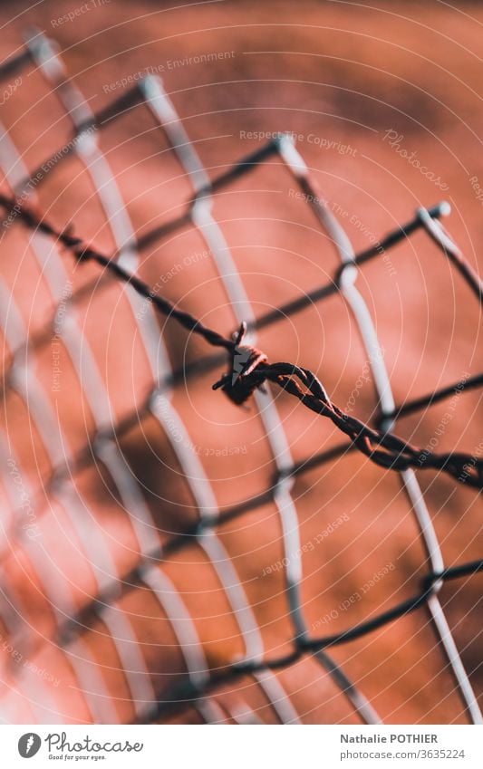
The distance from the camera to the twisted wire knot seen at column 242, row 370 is 15.7in.
